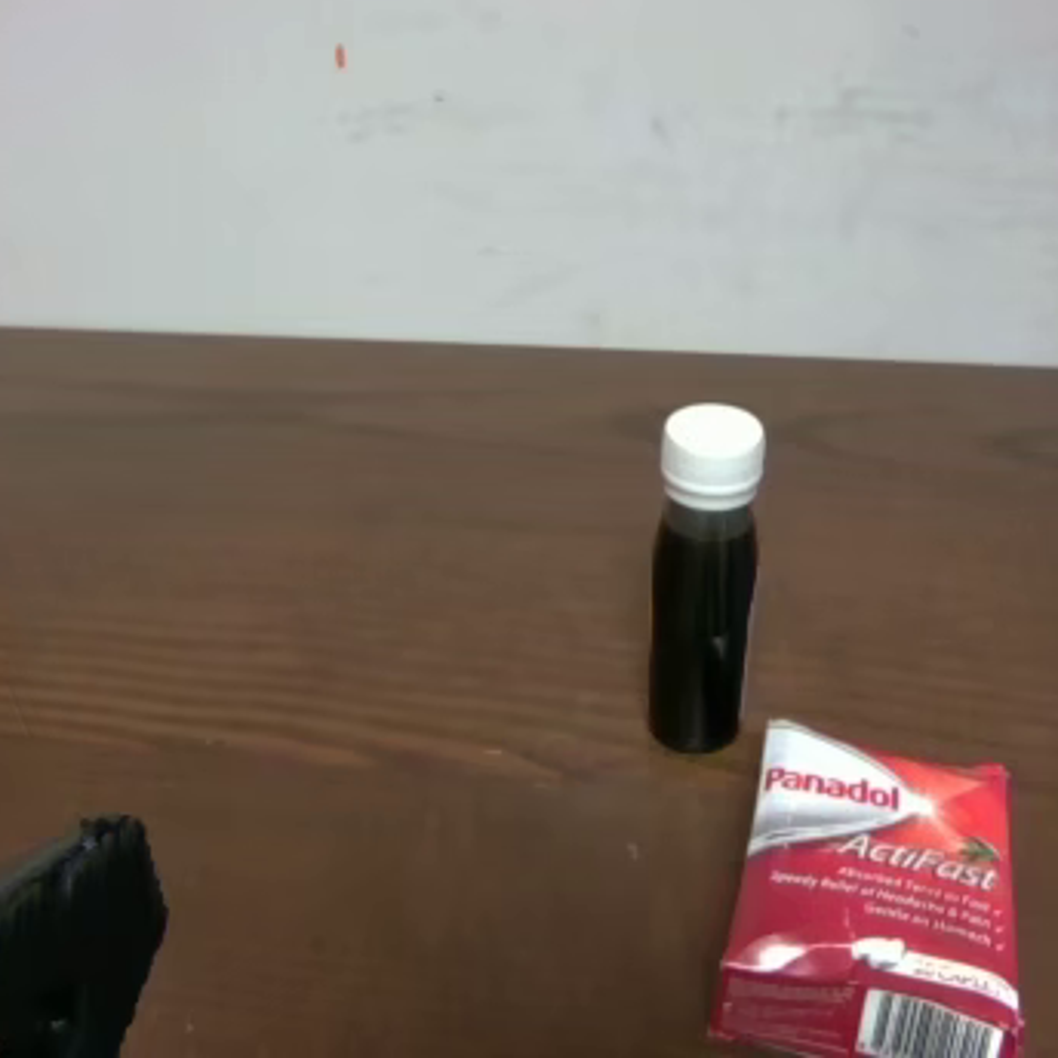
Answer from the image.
Estimate depth: the red Panadol packet near <868, 961>. Use mm. A rough figure will do.
Answer: 232
Estimate depth: the white cap near <711, 438>. Use mm. A rough figure will do.
Answer: 287
How wide is the white cap near <711, 438> where the fingers would close on it, in mm? A rough figure will do.
Answer: 28
I want to know how far the red Panadol packet near <868, 961> is from the white cap near <711, 438>. Use mm. A rough figure will do.
Answer: 141
